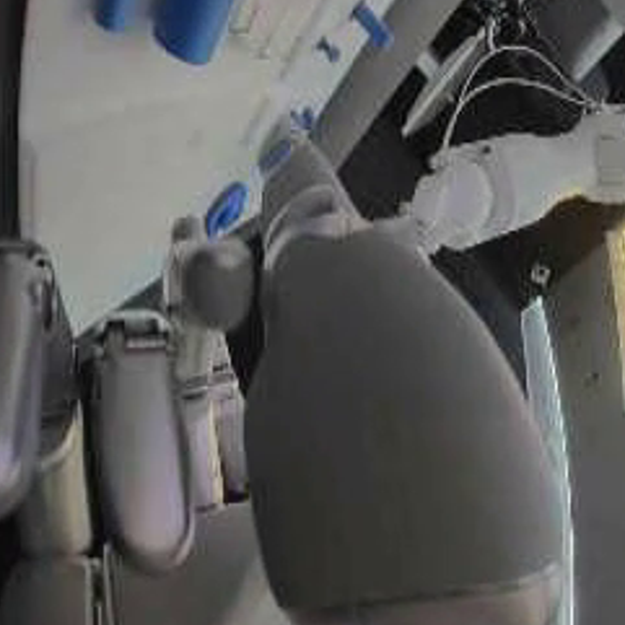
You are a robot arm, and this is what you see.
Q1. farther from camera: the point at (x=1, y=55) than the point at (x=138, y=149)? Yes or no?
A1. No

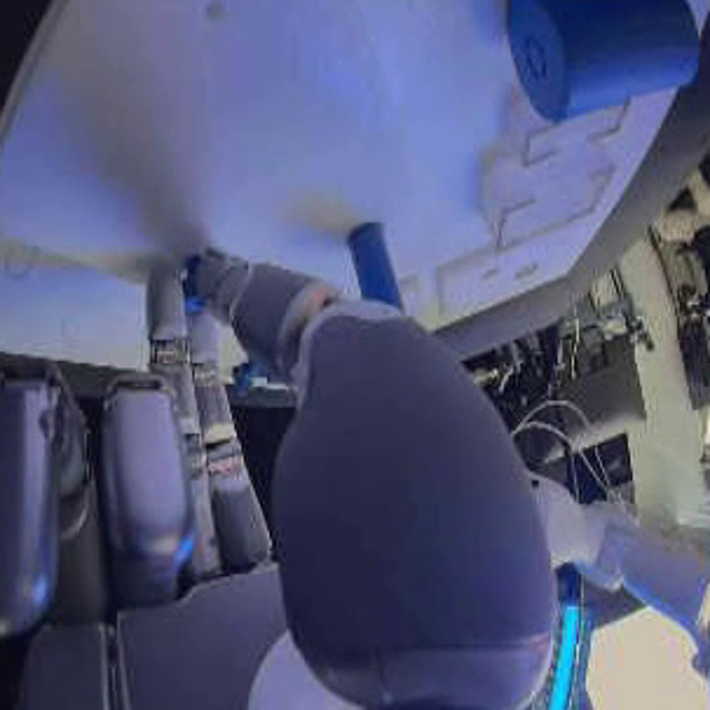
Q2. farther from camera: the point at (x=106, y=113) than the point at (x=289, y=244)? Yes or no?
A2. No

